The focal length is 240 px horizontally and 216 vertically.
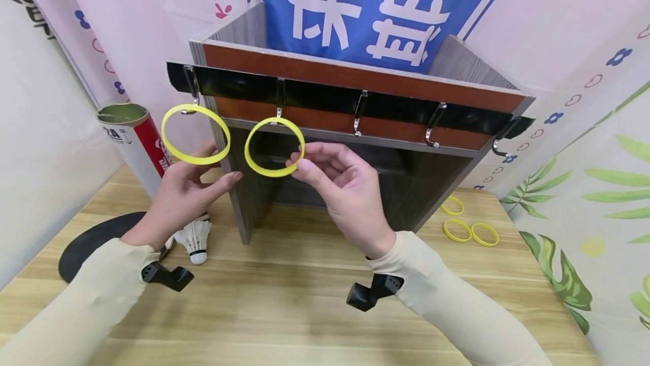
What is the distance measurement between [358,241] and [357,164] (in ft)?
0.29

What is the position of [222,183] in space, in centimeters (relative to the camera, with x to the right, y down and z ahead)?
(-14.0, -0.1, 30.9)

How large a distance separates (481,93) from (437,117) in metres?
0.04

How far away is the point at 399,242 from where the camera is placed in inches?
9.93

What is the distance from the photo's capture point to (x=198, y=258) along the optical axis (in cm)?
44.1

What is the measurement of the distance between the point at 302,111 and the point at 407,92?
0.356 ft

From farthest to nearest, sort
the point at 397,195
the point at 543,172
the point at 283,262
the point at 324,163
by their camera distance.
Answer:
the point at 543,172 → the point at 397,195 → the point at 283,262 → the point at 324,163

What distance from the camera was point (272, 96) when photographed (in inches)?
9.55

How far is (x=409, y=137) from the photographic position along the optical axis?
0.914ft

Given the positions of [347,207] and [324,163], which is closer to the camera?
[347,207]

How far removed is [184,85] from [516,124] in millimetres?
330

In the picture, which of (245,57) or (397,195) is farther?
(397,195)

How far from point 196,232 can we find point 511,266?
67.1cm

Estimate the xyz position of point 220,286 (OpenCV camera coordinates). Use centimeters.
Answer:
(-19.5, 19.9, 42.4)

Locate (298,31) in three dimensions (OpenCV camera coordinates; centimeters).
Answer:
(-6.0, -29.0, 42.1)

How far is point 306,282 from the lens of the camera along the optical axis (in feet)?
1.50

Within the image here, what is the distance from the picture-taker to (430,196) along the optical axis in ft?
1.30

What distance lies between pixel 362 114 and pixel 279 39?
29.2 cm

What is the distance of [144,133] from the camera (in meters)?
0.40

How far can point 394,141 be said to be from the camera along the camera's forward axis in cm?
28.0

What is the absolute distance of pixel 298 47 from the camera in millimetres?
439

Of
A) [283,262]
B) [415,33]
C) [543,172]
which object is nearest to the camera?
[415,33]
